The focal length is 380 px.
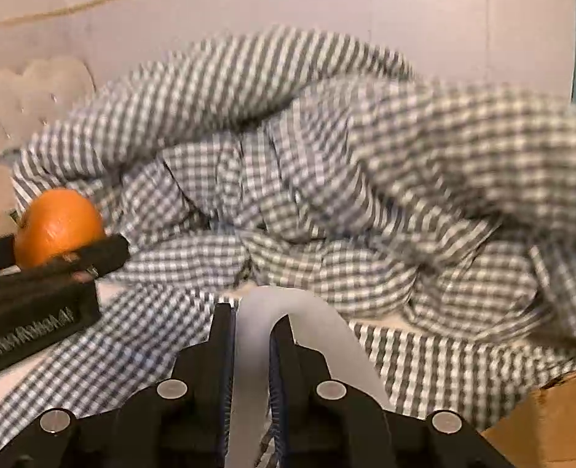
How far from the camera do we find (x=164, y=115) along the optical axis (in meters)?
0.474

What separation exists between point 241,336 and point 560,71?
1364 mm

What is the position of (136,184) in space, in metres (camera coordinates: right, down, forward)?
(-0.237, -0.077, 0.561)

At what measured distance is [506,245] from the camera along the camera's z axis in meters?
0.430

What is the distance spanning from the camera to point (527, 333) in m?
0.437

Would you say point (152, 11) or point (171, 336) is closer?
point (171, 336)

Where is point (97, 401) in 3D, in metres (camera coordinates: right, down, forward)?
(-0.237, 0.218, 0.407)

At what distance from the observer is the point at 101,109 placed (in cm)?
45.8

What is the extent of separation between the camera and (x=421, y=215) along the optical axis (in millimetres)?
441

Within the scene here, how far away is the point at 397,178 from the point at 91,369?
0.471 metres

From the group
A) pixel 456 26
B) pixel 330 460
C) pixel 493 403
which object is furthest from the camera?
pixel 456 26

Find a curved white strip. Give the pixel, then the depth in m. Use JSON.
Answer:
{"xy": [329, 339], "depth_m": 0.143}

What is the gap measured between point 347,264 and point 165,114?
0.323 m

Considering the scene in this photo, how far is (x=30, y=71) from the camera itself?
1.177 meters

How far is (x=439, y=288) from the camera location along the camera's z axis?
1.578 feet

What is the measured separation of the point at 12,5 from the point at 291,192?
5.063 feet

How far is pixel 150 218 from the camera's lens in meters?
0.579

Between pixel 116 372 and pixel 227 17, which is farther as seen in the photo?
pixel 227 17
